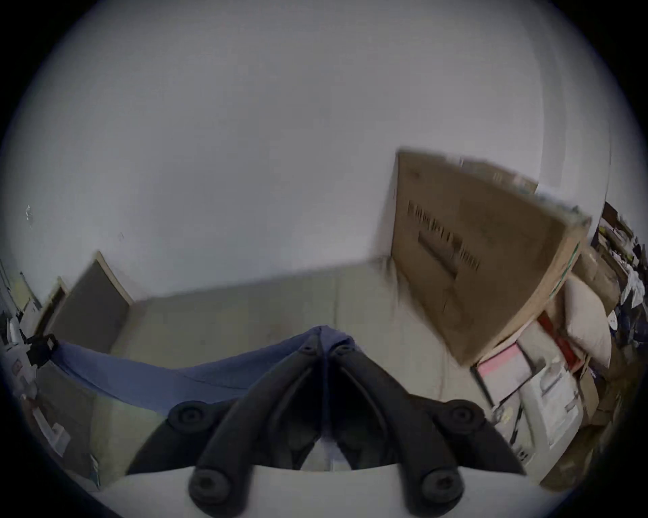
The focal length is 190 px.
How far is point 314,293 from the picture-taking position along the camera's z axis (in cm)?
71.6

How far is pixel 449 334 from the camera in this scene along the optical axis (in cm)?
48.5

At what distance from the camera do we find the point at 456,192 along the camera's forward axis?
395 millimetres

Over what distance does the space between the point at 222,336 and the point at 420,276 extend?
73.4cm

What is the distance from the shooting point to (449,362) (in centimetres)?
43.3

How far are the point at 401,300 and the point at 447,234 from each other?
29.0 cm

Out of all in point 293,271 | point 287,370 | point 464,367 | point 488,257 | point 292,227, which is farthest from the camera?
point 293,271

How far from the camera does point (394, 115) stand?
20.35 inches

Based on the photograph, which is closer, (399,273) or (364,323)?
(364,323)

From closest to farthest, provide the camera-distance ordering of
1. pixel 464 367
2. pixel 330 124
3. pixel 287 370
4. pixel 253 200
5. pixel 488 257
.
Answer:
pixel 287 370 → pixel 488 257 → pixel 464 367 → pixel 330 124 → pixel 253 200

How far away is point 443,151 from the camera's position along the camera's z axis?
0.615 metres

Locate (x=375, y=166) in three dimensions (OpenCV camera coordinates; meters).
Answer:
(0.187, -0.337, 0.629)

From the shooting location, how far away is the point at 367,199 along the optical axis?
705mm

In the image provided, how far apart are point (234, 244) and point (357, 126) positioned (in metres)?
0.633

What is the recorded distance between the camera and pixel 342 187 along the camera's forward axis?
0.660 meters

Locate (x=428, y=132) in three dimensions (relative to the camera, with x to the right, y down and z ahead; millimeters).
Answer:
(400, -488, 561)

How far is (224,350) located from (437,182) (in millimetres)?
834

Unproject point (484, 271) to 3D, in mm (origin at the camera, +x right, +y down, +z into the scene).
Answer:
(372, 27, 342)

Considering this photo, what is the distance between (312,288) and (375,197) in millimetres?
431

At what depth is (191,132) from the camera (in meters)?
0.433

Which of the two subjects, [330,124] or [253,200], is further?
[253,200]

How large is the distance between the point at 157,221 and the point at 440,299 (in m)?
1.079

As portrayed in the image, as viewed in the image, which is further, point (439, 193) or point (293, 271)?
point (293, 271)
